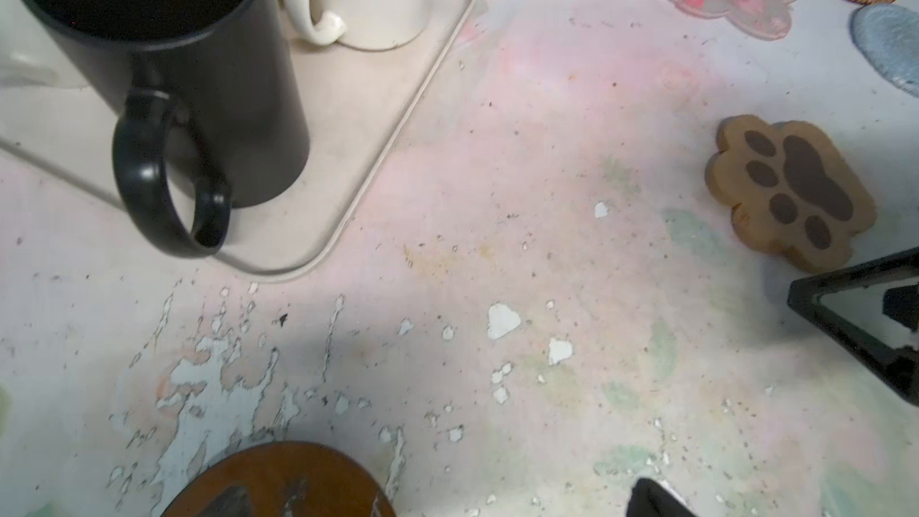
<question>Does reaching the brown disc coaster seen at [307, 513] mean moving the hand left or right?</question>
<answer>For the brown disc coaster seen at [307, 513], it's left.</answer>
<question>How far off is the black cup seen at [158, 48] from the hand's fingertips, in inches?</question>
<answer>5.9 inches from the fingertips.</answer>
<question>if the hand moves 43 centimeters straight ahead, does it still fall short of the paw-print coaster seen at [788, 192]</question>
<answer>no</answer>
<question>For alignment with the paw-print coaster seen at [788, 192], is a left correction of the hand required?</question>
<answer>no</answer>
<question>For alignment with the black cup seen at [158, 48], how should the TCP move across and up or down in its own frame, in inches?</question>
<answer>Aligning the claw with the black cup seen at [158, 48] in the end effector's frame takes 3.5 inches to the left and 3.6 inches up.</answer>
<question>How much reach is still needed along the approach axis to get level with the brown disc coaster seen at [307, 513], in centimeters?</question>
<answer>Looks like 4.0 centimeters.</answer>
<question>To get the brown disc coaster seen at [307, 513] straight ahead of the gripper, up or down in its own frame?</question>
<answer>To aim directly at the brown disc coaster seen at [307, 513], the end effector must shift, in its own frame, down.</answer>
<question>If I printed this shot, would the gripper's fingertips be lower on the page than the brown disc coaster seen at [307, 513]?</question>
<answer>No.</answer>
